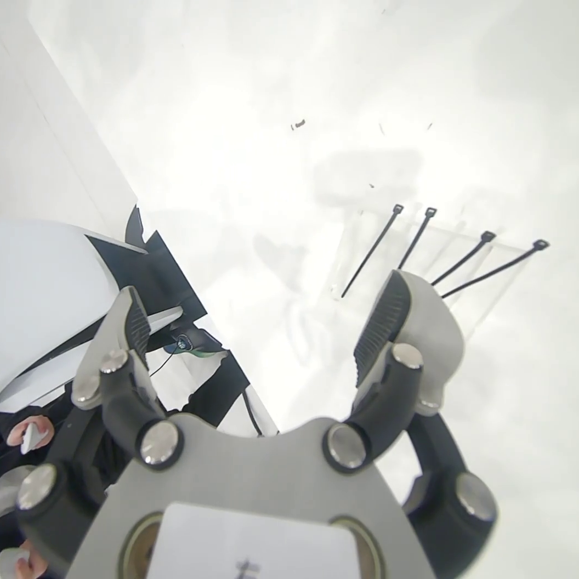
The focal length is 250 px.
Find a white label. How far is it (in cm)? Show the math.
Position in the image: (201, 541)
Opposite edges: (157, 540), (355, 540)
Span in the image = 355 - 157 = 198 px
Real span ≈ 3.3 cm
Distance from the camera = focal length × real span / span in the image = 250 × 3.3 / 198 = 4.2 cm
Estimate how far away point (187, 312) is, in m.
0.766
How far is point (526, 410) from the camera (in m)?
0.175
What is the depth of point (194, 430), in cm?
5.8
